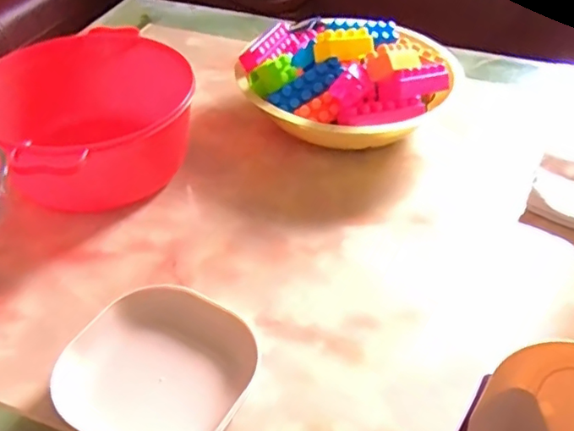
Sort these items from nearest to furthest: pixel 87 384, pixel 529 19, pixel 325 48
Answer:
pixel 87 384 < pixel 325 48 < pixel 529 19

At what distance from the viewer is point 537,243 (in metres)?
0.534

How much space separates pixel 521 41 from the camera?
114.5 centimetres

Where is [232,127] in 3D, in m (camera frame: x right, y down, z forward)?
(-0.064, -0.104, 0.668)

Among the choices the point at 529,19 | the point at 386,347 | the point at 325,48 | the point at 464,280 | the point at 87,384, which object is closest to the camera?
the point at 87,384

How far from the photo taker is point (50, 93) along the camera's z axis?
0.625 metres

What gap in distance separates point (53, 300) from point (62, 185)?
0.427 ft

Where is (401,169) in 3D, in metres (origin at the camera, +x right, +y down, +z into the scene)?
(0.123, -0.049, 0.615)

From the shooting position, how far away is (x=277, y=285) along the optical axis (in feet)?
1.640

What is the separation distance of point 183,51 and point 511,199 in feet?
1.605

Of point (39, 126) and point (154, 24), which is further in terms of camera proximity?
point (154, 24)

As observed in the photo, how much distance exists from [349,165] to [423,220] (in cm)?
11.0

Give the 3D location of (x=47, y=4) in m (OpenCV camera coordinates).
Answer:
(-0.555, -0.488, 1.308)

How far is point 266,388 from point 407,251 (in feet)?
0.625

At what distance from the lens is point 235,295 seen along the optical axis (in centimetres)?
49.0

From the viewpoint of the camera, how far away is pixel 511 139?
2.077 feet

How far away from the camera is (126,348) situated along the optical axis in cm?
42.2

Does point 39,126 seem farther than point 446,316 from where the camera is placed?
Yes

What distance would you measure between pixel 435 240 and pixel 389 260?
5.4cm

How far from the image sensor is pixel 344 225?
55.3 cm

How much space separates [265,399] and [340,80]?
0.327 m

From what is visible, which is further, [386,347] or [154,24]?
[154,24]

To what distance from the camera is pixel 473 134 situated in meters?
0.639
